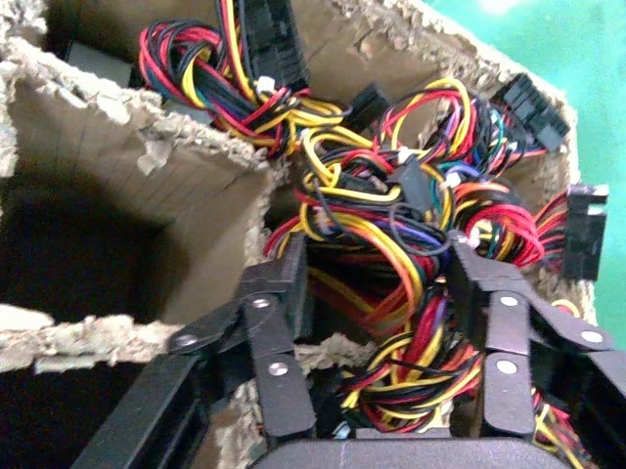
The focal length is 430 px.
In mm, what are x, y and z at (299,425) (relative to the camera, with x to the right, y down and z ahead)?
(-2, 36, 80)

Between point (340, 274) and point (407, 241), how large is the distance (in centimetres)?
3.3

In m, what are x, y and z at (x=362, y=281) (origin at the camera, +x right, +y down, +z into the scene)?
(0.020, 0.019, 0.169)

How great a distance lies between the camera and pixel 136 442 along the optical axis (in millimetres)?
79

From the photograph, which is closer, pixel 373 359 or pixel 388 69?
pixel 373 359

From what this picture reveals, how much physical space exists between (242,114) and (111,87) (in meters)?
0.045

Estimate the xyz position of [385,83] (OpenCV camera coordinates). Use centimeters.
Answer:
(4.2, -8.8, 24.5)

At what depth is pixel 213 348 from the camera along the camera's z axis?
4.16 inches

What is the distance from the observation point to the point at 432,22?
21.0cm

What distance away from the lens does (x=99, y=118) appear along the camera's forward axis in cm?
15.3

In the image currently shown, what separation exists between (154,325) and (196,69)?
0.097m

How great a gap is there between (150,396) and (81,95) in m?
0.108

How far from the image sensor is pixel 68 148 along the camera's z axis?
176mm

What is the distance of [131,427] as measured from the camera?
82 millimetres

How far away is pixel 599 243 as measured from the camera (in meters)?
0.223

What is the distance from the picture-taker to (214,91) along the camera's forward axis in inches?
6.61

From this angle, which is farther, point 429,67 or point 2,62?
point 429,67

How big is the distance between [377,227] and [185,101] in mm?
88

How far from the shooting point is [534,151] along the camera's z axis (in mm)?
252

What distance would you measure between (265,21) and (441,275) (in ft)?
0.403
